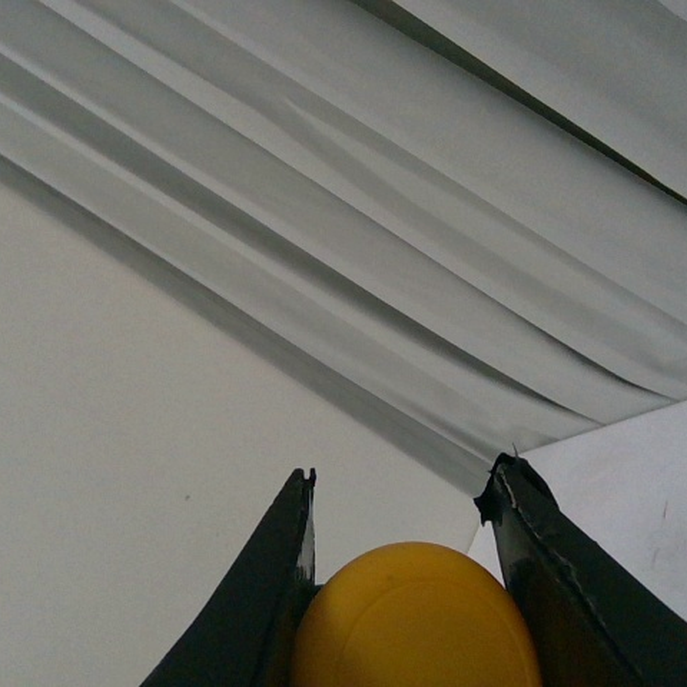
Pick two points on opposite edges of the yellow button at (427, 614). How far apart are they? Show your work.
Real span ≈ 3.0 cm
Opposite edges: (305, 614), (520, 614)
Span in the image = 520 − 305 = 215 px
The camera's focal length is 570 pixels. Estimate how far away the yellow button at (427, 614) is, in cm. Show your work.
Depth = focal length × real span / span in the image = 570 × 3.0 / 215 = 8.0 cm
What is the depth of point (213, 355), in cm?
88.4
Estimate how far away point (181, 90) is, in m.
0.54
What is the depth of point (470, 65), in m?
0.42
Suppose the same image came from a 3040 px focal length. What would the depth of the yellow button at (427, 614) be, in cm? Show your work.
Depth = focal length × real span / span in the image = 3040 × 3.0 / 215 = 42.4 cm
